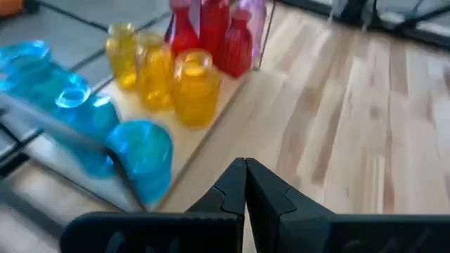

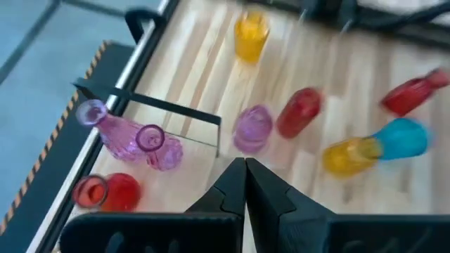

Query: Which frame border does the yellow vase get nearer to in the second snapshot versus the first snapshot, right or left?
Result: right
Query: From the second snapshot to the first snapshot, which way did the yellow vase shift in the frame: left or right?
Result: left
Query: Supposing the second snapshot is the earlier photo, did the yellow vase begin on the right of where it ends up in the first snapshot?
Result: yes
